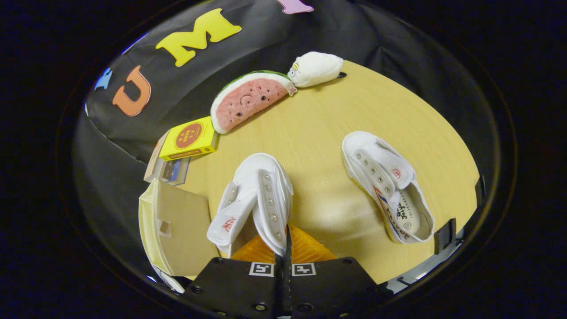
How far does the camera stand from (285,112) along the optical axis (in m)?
0.40

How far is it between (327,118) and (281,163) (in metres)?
0.17

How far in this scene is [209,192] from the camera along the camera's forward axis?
1.178 feet

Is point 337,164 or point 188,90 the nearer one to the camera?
point 337,164

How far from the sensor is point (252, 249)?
0.293ft

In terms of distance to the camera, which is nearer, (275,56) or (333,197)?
(333,197)

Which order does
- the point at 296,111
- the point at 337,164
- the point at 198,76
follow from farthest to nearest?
1. the point at 198,76
2. the point at 296,111
3. the point at 337,164

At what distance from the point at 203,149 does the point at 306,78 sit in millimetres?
425

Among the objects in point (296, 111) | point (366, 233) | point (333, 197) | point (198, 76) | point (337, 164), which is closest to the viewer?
point (366, 233)

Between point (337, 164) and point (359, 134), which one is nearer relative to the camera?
point (359, 134)

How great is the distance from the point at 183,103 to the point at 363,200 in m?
0.83

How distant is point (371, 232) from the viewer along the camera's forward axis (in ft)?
0.56

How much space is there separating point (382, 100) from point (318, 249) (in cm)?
41.7

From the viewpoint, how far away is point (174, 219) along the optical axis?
201 mm

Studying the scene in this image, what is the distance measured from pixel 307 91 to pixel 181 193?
1.676ft

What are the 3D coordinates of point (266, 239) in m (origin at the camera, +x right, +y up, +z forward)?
(-0.018, -0.072, 0.099)

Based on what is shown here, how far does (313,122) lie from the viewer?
0.34 meters

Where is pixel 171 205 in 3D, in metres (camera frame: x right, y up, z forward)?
(-0.254, -0.110, 0.215)

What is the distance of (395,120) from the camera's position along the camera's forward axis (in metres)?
0.25

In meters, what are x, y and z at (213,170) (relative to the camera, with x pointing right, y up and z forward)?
(-0.229, -0.031, 0.399)

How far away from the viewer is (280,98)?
42.8cm

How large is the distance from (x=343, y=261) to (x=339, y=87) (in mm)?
489

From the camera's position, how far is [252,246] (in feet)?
0.31
